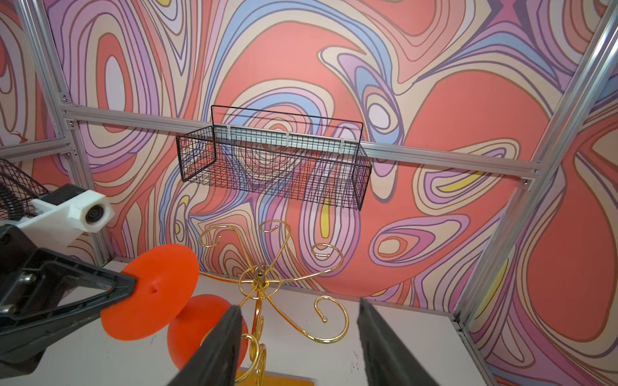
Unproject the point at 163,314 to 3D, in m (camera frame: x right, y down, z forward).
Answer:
(-0.106, 0.090, 0.170)

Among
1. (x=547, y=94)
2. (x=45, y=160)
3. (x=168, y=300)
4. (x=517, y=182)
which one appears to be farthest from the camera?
(x=45, y=160)

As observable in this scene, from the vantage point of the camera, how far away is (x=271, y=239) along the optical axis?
0.697 meters

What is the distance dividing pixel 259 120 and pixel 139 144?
1.195ft

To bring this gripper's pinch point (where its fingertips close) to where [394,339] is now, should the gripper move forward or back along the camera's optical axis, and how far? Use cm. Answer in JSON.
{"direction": "back", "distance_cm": 2.4}

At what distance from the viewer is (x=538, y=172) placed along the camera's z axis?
49.9 centimetres

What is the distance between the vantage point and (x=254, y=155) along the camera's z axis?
2.000 ft

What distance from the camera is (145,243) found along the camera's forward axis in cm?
75.2

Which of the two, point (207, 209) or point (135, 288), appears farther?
point (207, 209)

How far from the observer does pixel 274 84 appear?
542 millimetres

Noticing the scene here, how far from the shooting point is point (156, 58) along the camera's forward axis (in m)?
0.543

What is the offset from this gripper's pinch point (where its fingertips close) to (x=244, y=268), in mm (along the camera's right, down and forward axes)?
(-188, 191, 648)

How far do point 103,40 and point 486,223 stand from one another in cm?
108.9

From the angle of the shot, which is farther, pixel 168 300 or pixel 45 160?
pixel 45 160

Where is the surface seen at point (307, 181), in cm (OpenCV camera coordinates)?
(2.6, -2.9, 61.9)

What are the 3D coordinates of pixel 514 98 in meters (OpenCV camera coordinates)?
(0.483, -0.195, 0.482)

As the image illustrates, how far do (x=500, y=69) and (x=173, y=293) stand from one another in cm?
69.7

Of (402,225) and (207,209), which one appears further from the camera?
(207,209)

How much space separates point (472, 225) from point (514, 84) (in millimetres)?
332

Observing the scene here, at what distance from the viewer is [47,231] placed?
0.659 feet

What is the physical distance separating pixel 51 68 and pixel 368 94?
0.802 meters

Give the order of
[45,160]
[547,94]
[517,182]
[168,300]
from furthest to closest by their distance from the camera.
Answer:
[45,160] → [517,182] → [547,94] → [168,300]

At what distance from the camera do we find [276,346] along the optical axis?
21.47 inches

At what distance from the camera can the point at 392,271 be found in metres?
0.685

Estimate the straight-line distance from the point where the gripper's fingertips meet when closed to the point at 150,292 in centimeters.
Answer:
15.9

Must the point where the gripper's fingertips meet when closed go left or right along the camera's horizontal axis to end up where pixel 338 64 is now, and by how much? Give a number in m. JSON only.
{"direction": "right", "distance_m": 0.094}

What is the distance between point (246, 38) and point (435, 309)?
930 mm
